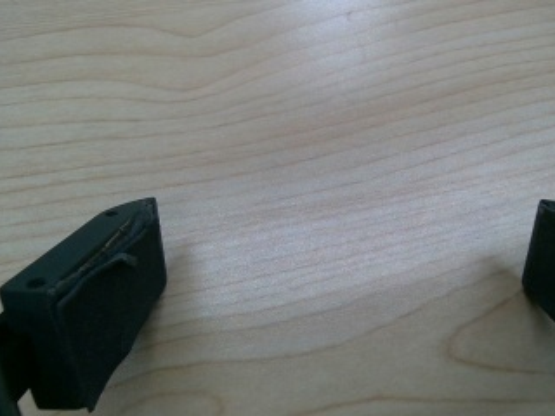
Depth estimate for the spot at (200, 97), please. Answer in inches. About 4.9 inches from the camera.
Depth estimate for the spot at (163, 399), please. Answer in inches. About 3.5 inches from the camera.
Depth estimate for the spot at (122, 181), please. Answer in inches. About 4.4 inches from the camera.
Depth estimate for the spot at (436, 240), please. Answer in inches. About 3.8 inches from the camera.
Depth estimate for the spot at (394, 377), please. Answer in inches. About 3.4 inches from the camera.
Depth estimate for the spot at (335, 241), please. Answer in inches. About 3.9 inches from the camera.
